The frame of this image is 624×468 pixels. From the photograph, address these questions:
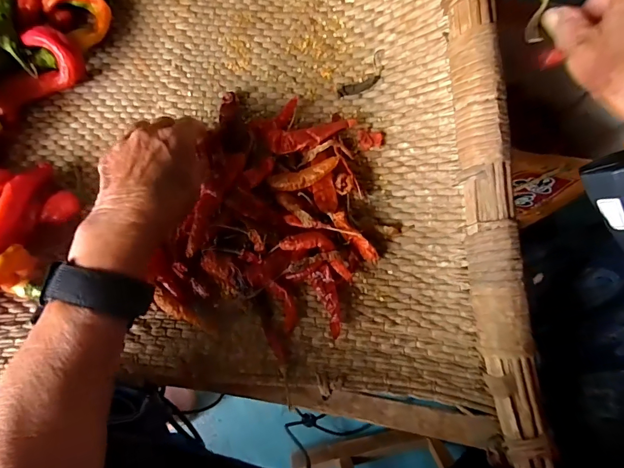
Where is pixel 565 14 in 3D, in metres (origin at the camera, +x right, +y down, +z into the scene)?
(0.180, -0.155, 0.283)

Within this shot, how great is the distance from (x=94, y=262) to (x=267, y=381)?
16.3 cm

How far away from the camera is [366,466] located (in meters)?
0.65

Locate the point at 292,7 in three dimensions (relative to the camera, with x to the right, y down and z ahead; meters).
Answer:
(-0.022, -0.256, 0.452)

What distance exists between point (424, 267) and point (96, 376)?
0.880 ft

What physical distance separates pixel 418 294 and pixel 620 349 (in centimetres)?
15.5

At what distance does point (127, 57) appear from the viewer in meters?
0.42

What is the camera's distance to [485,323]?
0.32m

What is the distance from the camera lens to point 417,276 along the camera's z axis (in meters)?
0.36

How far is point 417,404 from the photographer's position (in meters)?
0.33

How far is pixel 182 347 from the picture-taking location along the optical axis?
1.097ft

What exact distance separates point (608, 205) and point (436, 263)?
0.432 ft

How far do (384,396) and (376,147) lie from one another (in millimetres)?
231

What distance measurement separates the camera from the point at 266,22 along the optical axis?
1.454ft

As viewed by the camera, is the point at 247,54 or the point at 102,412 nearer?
the point at 102,412

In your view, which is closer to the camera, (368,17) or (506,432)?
(506,432)

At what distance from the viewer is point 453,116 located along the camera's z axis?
358mm

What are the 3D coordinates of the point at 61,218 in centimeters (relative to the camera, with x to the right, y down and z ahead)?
(-22.9, -1.5, 36.6)

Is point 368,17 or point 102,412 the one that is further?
point 368,17

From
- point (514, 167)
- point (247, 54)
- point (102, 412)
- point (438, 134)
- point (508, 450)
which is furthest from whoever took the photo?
point (514, 167)

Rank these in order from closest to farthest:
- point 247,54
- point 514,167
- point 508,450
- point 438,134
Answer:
point 508,450 → point 438,134 → point 247,54 → point 514,167

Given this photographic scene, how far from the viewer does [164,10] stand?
0.44 meters

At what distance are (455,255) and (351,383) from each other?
0.464ft
